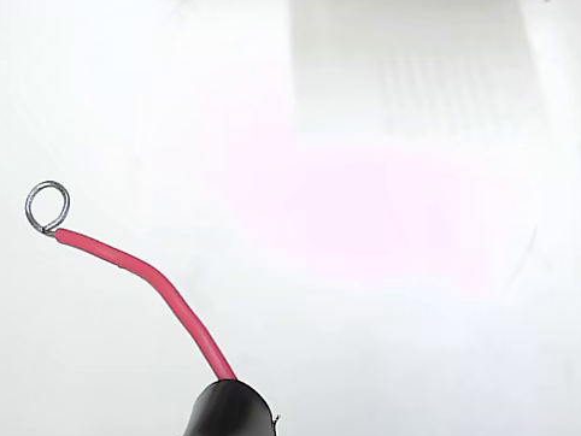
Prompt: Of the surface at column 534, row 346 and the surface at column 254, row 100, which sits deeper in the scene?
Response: surface at column 254, row 100

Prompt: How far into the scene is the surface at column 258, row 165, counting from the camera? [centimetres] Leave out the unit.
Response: 28.8

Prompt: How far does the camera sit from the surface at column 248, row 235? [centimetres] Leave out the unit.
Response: 27.8

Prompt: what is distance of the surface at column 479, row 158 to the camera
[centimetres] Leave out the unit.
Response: 28.1

